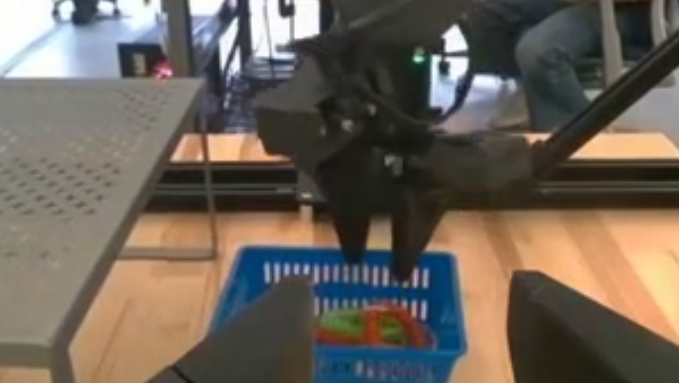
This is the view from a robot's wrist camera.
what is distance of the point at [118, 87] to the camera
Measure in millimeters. 540 millimeters
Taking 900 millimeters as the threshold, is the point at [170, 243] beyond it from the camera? no
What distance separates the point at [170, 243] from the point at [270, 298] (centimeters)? 56.4 centimeters
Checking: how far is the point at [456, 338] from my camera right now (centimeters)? 43.6 centimeters
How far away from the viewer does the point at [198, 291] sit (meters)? 0.578 meters
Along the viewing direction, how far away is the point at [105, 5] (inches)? 156.2 inches
